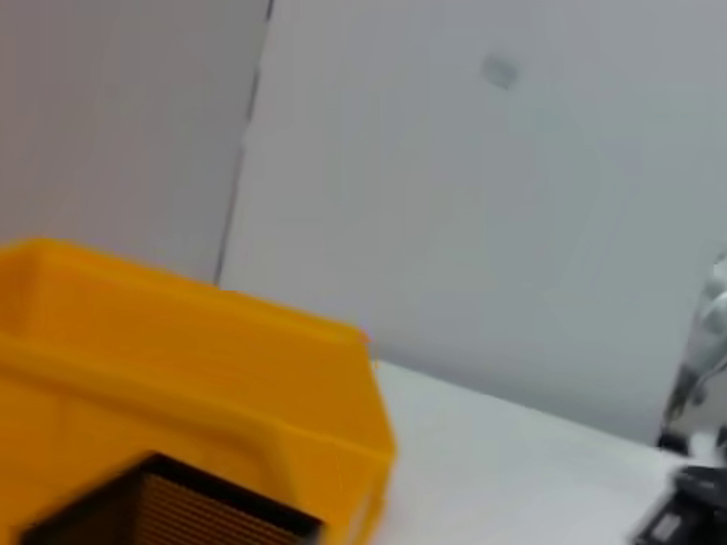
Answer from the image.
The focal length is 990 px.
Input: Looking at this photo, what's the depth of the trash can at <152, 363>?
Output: 21.2 inches
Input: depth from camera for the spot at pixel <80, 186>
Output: 24.8 inches
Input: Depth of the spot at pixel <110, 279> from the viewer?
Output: 21.1 inches
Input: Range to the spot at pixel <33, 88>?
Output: 21.9 inches
